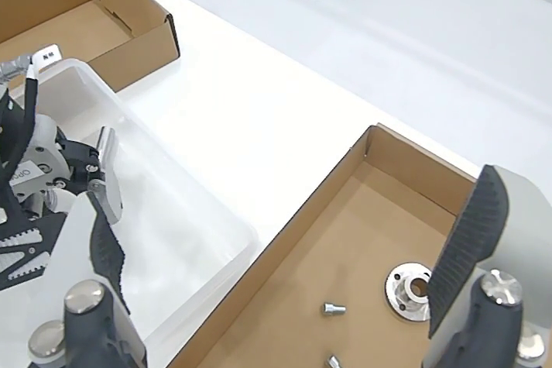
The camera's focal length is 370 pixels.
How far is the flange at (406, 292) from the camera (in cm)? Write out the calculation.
Actual size: about 5.1 cm
Edge pixels: (406, 319), (408, 262)
Apparent size = sqrt((408 - 406)^2 + (319 - 262)^2) = 57 px
Depth = focal length * actual size / apparent size = 370 * 5.1 / 57 = 33.1 cm
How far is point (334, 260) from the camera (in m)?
0.367
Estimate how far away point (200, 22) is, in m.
0.550
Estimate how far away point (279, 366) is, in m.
0.321
